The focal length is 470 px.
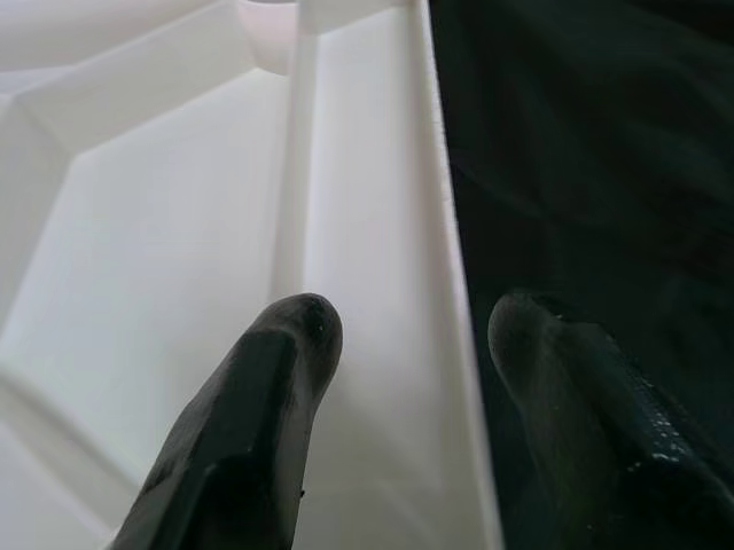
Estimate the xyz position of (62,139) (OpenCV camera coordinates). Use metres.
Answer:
(-0.145, -0.064, 0.216)

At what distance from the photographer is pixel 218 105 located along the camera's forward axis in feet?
0.698

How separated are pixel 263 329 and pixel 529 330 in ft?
0.148

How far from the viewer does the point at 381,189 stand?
16.4cm

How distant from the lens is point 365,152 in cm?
17.4

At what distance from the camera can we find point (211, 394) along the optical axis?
6.6 cm

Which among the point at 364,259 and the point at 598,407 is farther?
the point at 364,259

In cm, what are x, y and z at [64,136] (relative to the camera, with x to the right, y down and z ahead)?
(-14.4, -6.6, 21.6)

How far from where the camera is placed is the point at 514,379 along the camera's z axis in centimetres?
9.2

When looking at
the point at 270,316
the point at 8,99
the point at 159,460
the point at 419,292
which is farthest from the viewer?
the point at 8,99

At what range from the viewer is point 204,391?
68 mm

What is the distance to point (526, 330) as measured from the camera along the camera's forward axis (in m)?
0.076

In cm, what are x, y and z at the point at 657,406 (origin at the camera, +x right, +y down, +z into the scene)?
(3.8, 1.7, 6.1)

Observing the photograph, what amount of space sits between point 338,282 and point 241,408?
3.12 inches

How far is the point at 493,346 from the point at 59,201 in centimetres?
21.1

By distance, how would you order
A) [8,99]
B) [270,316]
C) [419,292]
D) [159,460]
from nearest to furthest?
[159,460] < [270,316] < [419,292] < [8,99]

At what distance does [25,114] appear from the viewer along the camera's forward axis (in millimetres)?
202

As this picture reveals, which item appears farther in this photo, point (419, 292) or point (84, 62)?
point (84, 62)

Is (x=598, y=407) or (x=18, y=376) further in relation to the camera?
(x=18, y=376)

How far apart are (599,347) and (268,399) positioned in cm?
5.0

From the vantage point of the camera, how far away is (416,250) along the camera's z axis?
0.489 feet

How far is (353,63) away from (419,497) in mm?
177
